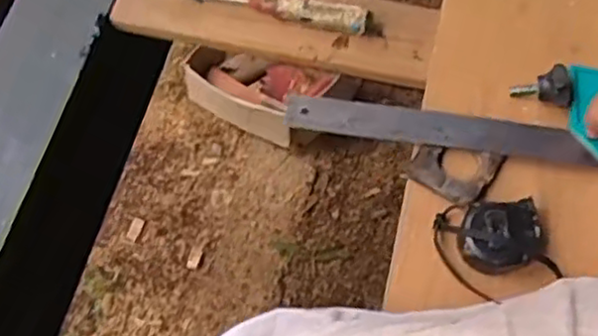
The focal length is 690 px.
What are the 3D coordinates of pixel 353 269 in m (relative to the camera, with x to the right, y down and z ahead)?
(0.124, 0.229, 1.565)

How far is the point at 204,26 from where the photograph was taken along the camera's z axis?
0.710 metres

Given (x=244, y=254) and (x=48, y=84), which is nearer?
(x=48, y=84)

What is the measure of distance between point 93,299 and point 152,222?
21.5 centimetres

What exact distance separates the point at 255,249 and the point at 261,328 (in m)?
1.023

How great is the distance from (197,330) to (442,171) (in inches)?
39.65

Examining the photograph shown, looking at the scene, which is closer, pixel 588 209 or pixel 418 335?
pixel 418 335

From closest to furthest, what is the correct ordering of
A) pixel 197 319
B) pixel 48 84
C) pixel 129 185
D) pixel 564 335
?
pixel 564 335
pixel 48 84
pixel 197 319
pixel 129 185

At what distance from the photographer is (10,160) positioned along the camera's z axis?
63.7 cm

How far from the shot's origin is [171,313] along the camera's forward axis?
1.527m

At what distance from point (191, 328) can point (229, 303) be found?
9.6cm

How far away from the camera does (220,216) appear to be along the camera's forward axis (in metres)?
1.620

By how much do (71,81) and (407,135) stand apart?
336 mm

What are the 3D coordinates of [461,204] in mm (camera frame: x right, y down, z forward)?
(141, 32, 595)

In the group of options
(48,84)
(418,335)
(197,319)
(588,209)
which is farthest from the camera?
(197,319)

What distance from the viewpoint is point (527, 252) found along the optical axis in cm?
55.7

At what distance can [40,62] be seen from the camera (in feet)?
2.259

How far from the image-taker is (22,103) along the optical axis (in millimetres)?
669

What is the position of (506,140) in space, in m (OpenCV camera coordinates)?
(0.193, -0.026, 0.637)

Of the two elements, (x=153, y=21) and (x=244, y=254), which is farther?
(x=244, y=254)

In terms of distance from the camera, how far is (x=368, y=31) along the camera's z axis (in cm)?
70.3

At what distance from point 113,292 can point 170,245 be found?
16.0cm

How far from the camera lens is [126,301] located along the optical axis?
5.084 feet
